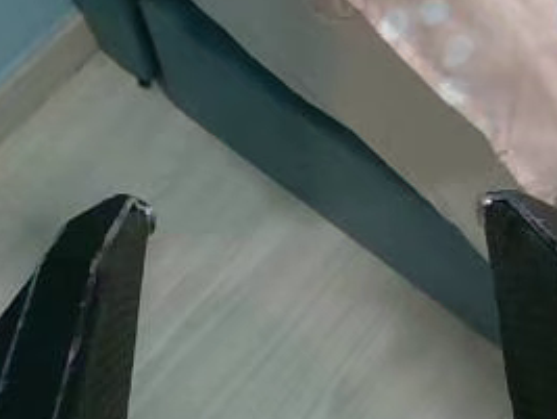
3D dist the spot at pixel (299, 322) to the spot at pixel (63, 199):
27 centimeters
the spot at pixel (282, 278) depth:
83 centimeters
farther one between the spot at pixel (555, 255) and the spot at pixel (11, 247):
The spot at pixel (11, 247)
